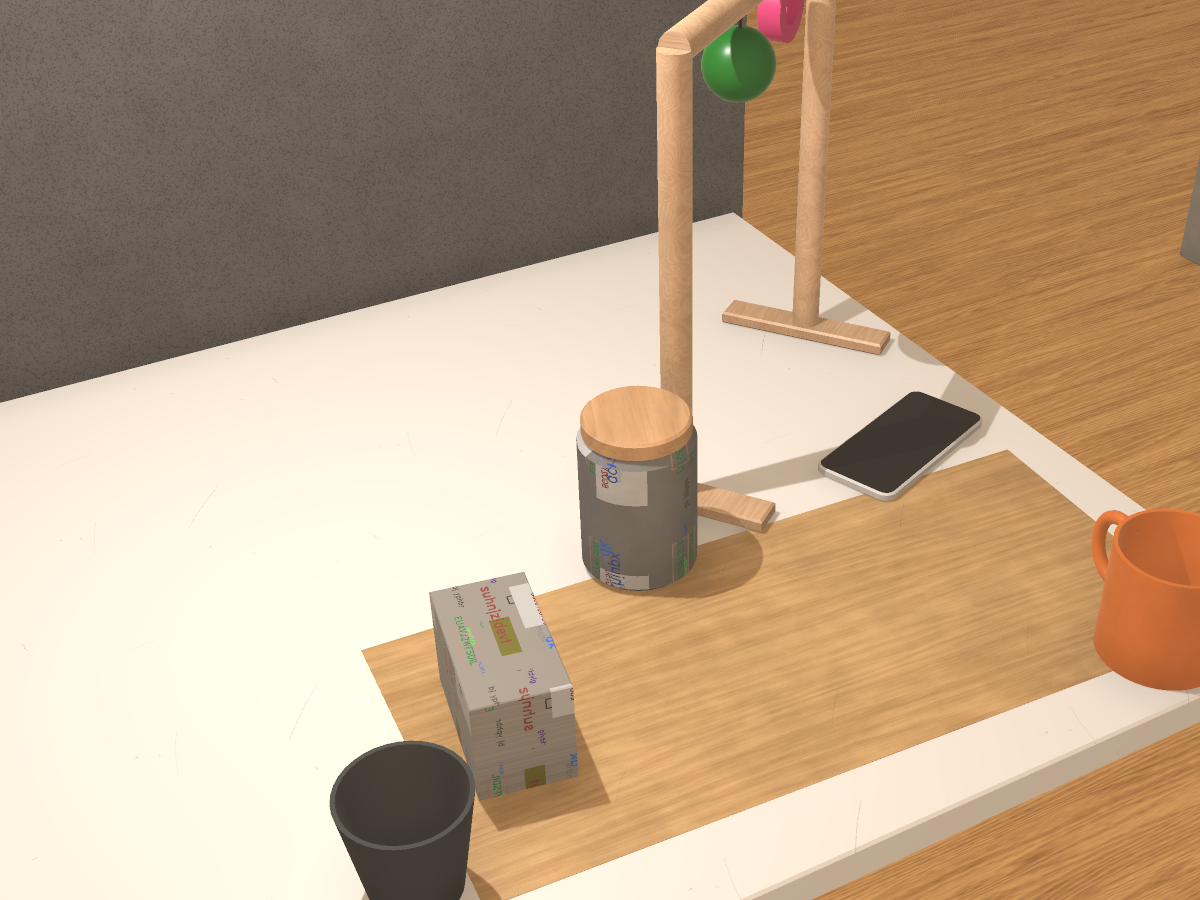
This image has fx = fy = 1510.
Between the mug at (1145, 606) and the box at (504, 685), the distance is 43 cm.
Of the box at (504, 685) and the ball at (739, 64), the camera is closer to the box.
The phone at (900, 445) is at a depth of 127 cm.
